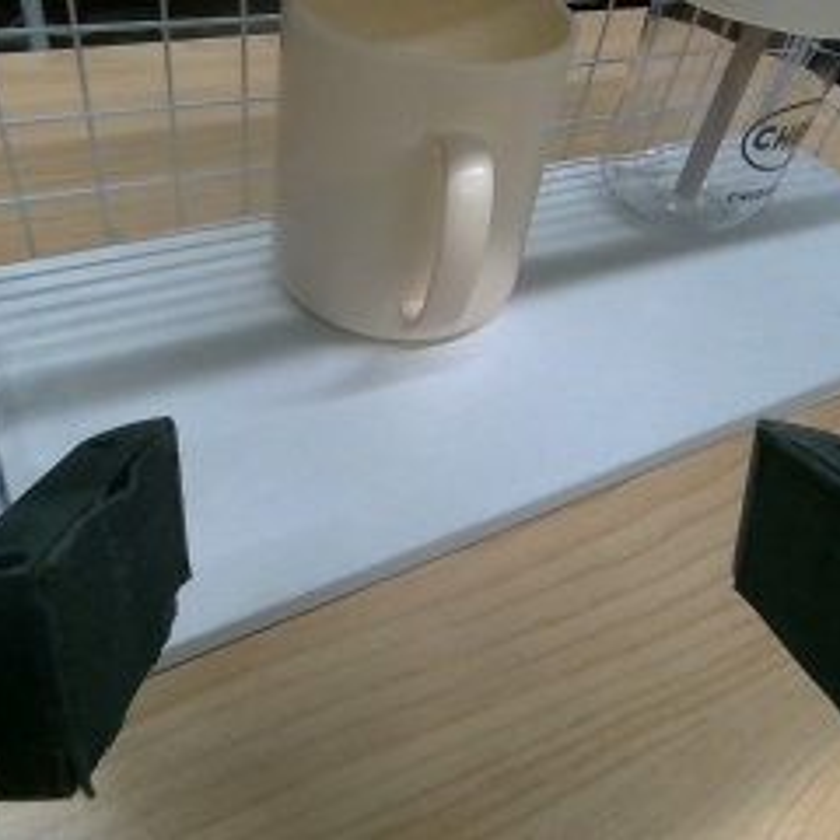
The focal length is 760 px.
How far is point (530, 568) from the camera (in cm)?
21.4
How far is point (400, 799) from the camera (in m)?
0.169
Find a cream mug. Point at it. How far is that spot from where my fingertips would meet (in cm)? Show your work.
Where the fingertips would meet: pixel (450, 470), depth ≈ 11.4 cm
Cream mug: pixel (425, 78), depth ≈ 18.2 cm
Ahead = object depth − fingertip depth = 18.2 − 11.4 = 6.8 cm
Right of the fingertips ≈ 0.0 cm
Down from the fingertips ≈ -9.0 cm
Straight-line distance = √(ahead² + right² + down²) = √(6.8² + 0.0² + (-9.0)²) = 11.3 cm
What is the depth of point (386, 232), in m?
0.211
